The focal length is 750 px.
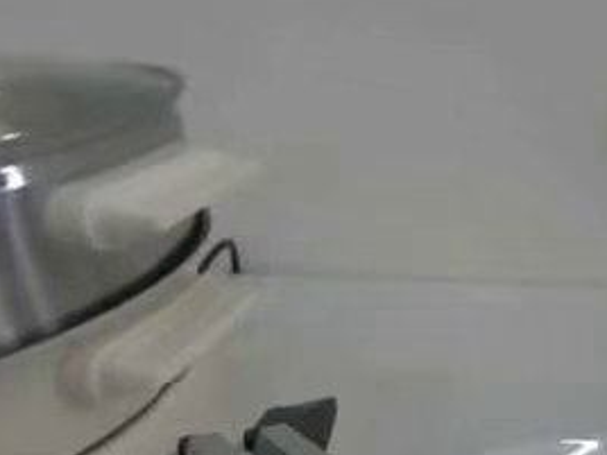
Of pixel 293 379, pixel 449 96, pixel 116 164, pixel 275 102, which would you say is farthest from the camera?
pixel 275 102

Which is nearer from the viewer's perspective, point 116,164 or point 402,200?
point 116,164

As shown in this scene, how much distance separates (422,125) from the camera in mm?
600

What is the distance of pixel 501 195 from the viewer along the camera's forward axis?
1.967 feet

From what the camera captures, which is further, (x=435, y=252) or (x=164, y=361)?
(x=435, y=252)

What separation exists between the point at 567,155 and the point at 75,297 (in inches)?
15.91

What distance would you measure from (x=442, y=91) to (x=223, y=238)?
0.246 m

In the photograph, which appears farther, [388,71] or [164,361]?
[388,71]

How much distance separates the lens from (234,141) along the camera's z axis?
2.174 ft

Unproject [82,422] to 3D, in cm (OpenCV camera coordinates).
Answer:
(-8.5, 7.7, 31.7)

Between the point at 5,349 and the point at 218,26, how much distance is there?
39.9 cm

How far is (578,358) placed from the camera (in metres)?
0.500

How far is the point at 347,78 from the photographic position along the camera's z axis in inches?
23.88

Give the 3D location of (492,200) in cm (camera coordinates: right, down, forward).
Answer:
(15.7, -2.3, 60.4)

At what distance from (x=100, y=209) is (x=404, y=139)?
1.204ft

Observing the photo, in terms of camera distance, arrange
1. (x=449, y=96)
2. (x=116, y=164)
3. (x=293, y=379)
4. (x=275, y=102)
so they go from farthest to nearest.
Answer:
(x=275, y=102) → (x=449, y=96) → (x=293, y=379) → (x=116, y=164)

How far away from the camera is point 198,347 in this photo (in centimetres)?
31.6

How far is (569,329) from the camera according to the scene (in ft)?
1.766

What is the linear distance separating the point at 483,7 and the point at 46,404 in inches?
16.12

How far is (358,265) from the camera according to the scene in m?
0.668

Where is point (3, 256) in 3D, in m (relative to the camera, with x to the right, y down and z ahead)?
(-0.101, 0.010, 0.282)

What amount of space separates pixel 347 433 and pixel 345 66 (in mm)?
292

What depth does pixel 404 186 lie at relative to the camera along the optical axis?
626 mm
